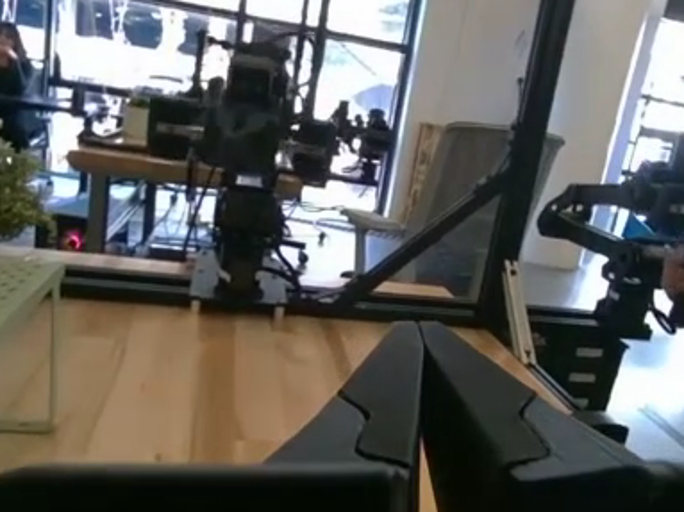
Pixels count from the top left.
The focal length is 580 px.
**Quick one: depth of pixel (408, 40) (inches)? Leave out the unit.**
156.2

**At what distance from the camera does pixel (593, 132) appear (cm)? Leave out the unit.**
412.9

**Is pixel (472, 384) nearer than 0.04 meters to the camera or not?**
no

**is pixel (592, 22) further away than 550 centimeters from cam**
no

